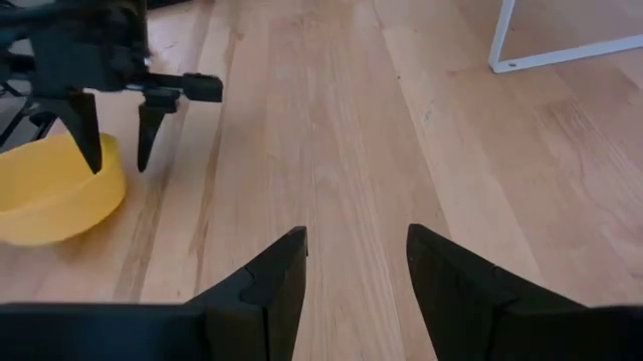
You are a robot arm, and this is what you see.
**Question:** Under 16 cm from my fingertips to the yellow bowl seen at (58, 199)?
**Answer:** no

